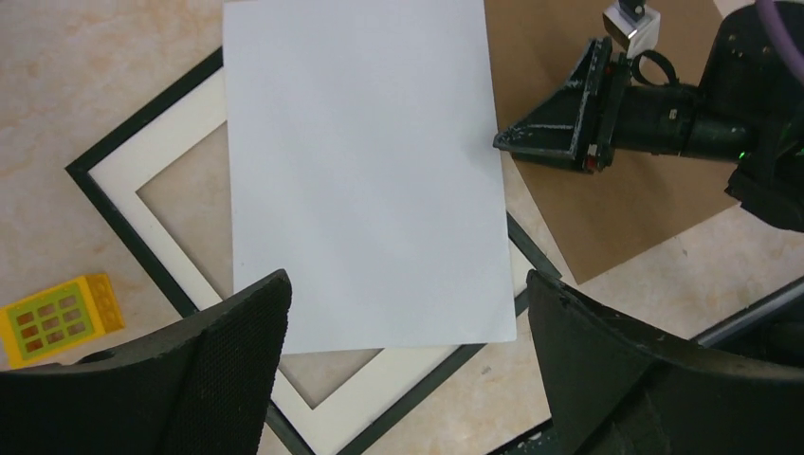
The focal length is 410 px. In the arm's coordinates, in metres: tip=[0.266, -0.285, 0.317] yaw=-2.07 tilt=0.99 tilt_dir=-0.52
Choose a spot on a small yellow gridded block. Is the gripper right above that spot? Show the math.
Small yellow gridded block: at (61, 318)
Going straight down, the gripper lands at: (401, 277)
Gap right in the picture: about -0.341 m
Gap up in the picture: about -0.041 m
Picture right, in the arm's axes = (cos(yaw), sin(yaw)) = (cos(-2.07), sin(-2.07)) = (-0.479, -0.878)
Picture up, in the arm's axes = (-sin(yaw), cos(yaw)) = (0.878, -0.479)
Move = gap right * picture right + gap up * picture up = -0.341 * (-0.479, -0.878) + (-0.041) * (0.878, -0.479) = (0.127, 0.319) m
New position = tip + move = (0.266, -0.285) + (0.127, 0.319) = (0.393, 0.034) m
Length of the move = sqrt(0.127^2 + 0.319^2) = 0.343 m
Lined up (within 0.02 m)? 0.343 >= 0.02, so no
